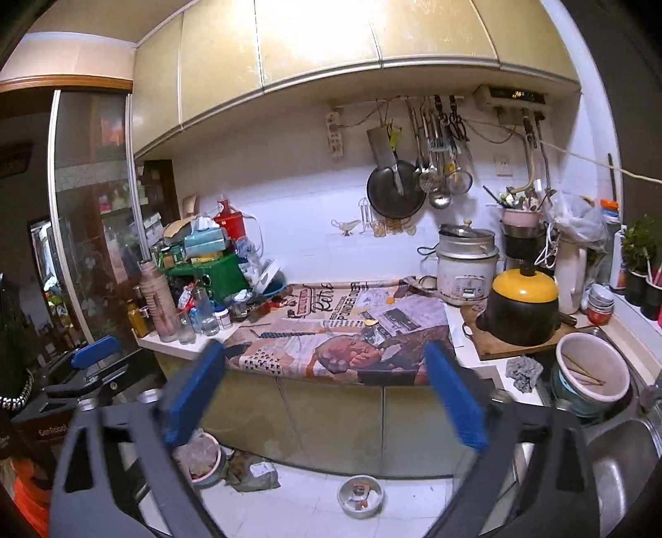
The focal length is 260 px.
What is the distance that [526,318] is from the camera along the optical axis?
51.5 centimetres

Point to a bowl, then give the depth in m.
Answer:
(203, 455), 0.944 m

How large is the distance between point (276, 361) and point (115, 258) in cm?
97.5

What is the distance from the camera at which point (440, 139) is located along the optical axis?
79.1 cm

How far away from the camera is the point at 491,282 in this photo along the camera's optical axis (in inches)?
30.86

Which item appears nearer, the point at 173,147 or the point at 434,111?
the point at 434,111

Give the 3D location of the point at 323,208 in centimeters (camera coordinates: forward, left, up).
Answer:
(110.7, 0.2, 28.9)

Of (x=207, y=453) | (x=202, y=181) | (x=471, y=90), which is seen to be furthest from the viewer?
(x=202, y=181)

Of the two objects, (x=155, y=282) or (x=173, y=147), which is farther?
(x=173, y=147)

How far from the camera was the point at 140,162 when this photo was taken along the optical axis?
1.043 m

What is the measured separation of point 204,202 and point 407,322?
1.173 metres

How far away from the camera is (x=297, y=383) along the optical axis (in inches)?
29.03

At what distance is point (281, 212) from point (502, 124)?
1.092m

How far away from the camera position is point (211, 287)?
0.998 metres

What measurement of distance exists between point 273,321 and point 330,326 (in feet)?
0.783

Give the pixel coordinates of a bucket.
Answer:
(592, 373)

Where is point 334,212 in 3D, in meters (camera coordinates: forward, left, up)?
(1.100, -0.049, 0.269)

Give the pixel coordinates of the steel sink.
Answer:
(612, 455)

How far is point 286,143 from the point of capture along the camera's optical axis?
1.037m

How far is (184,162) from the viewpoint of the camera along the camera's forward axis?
1.201 metres
